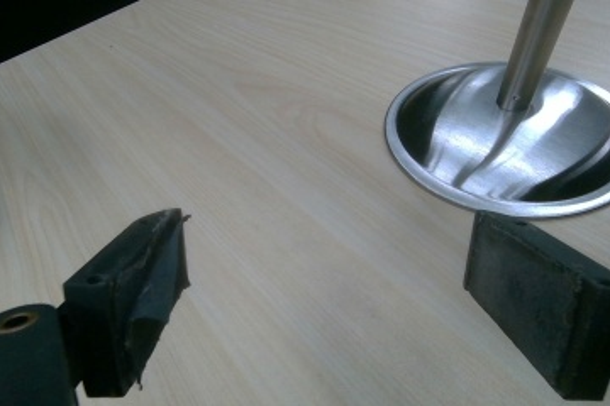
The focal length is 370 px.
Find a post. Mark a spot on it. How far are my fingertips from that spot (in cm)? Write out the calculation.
Where the fingertips would meet: pixel (320, 224), depth ~ 11.2 cm
Post: pixel (529, 51), depth ~ 19.0 cm
Ahead = object depth - fingertip depth = 19.0 - 11.2 = 7.8 cm
Right of the fingertips ~ 11.5 cm
Down from the fingertips ~ -8.5 cm
Straight-line distance = sqrt(ahead**2 + right**2 + down**2) = sqrt(7.8**2 + 11.5**2 + (-8.5)**2) = 16.3 cm
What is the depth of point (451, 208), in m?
0.206
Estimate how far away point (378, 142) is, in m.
0.247
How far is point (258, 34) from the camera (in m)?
0.367
